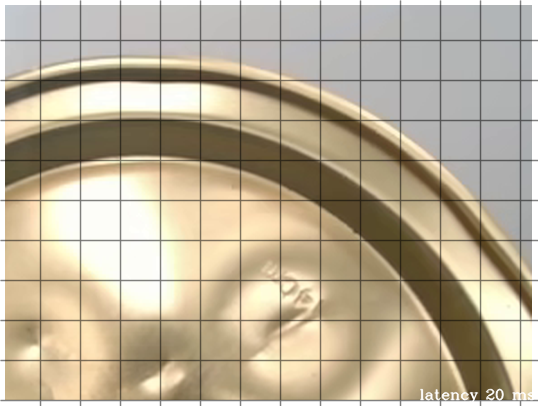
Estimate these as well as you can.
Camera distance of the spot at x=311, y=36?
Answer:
It's 386 millimetres away.
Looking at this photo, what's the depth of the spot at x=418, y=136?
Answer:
The camera is 394 millimetres from the spot at x=418, y=136.
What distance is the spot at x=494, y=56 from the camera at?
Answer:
It's about 406 millimetres away.
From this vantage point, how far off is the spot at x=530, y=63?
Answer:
Approximately 410 millimetres.
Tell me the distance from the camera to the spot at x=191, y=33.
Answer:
374 millimetres, roughly.
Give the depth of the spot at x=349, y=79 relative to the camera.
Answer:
I'd say 388 millimetres.
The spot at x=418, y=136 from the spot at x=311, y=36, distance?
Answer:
Straight line: 79 millimetres.
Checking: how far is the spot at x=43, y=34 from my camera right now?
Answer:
The camera is 361 millimetres from the spot at x=43, y=34.
